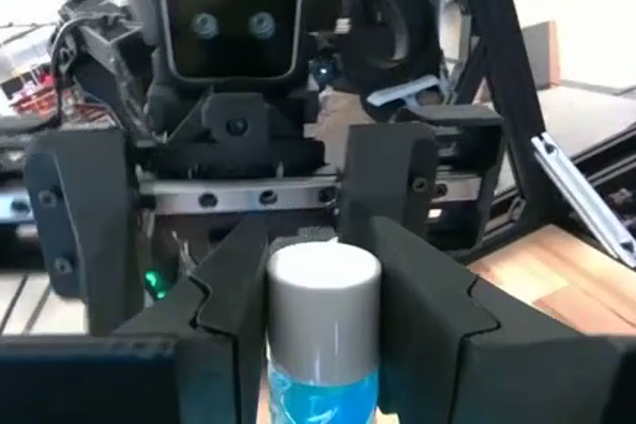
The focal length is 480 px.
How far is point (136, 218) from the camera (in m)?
0.140
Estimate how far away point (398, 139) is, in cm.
14.5
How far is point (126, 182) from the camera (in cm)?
13.5
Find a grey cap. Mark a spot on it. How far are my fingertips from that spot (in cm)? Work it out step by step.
Where the fingertips would meet: at (319, 247), depth: about 11.0 cm
Grey cap: at (325, 272), depth: about 8.5 cm
Ahead = object depth - fingertip depth = 8.5 - 11.0 = -2.5 cm
Right of the fingertips: about -0.1 cm
Down from the fingertips: about 0.0 cm
Total distance = sqrt(ahead^2 + right^2 + down^2) = sqrt((-2.5)^2 + (-0.1)^2 + 0.0^2) = 2.5 cm
